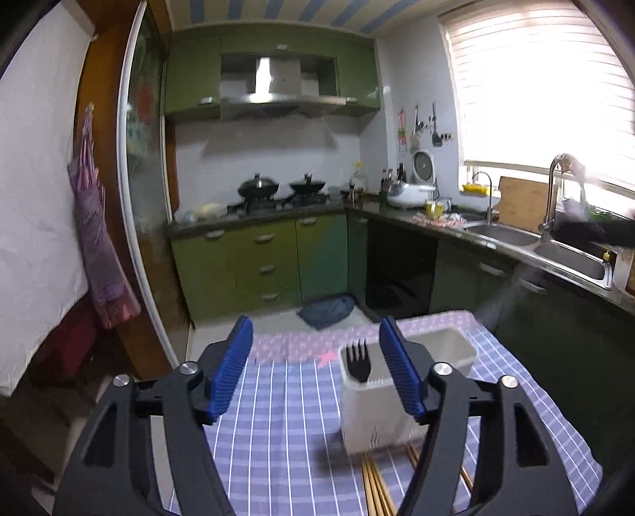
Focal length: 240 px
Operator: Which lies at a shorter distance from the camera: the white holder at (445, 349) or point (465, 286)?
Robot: white holder at (445, 349)
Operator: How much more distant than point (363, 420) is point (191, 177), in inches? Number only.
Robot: 63.0
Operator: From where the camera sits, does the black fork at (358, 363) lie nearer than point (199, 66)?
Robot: yep
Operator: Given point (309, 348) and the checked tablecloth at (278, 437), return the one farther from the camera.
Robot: point (309, 348)
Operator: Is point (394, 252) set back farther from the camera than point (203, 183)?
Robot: nope
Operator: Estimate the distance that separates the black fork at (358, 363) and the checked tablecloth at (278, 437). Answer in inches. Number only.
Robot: 6.8
